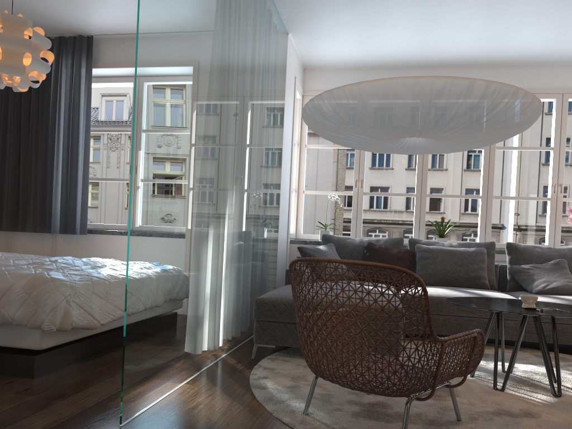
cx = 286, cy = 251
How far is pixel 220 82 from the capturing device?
9.67ft

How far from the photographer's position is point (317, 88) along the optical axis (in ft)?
18.6

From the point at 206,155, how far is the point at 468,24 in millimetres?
3002

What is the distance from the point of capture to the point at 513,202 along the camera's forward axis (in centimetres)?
2641

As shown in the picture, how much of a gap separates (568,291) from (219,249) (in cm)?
304

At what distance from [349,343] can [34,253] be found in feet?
14.8

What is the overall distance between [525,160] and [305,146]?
51850 millimetres

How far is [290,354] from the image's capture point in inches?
133

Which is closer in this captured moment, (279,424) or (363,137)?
(279,424)

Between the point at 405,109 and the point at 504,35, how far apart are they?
269 cm

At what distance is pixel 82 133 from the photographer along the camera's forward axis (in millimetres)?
5028

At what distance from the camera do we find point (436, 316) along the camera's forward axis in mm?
3964

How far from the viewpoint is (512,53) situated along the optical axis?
497cm

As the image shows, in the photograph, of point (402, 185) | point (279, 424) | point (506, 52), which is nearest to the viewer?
point (279, 424)

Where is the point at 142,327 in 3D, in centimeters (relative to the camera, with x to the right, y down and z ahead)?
(-62, 33, 212)

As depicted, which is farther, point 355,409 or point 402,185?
point 402,185

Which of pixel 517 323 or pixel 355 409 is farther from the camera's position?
pixel 517 323

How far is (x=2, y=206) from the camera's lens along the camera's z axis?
5.22 m

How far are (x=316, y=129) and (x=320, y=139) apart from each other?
6141 cm

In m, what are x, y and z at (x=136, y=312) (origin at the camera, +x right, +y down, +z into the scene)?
(-0.63, 0.25, 2.07)

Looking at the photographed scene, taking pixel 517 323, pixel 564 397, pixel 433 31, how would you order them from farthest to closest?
pixel 433 31 → pixel 517 323 → pixel 564 397

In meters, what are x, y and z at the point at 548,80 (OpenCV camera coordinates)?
(2.76, -1.80, 5.19)

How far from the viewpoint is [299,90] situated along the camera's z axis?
216 inches
